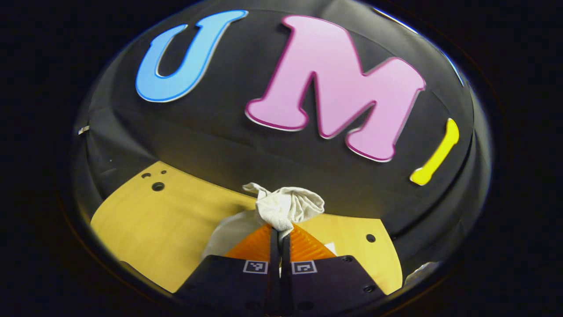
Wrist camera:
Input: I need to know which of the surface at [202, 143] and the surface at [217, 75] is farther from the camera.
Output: The surface at [202, 143].
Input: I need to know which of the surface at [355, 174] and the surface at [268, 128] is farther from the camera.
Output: The surface at [355, 174].
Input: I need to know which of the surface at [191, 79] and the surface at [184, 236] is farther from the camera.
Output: The surface at [184, 236].
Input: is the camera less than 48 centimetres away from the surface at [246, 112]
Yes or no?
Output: Yes.
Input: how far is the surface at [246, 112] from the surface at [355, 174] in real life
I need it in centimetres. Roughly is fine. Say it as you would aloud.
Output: Thirty centimetres.
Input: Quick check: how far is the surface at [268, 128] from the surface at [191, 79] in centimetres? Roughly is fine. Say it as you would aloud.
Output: Twenty-one centimetres.
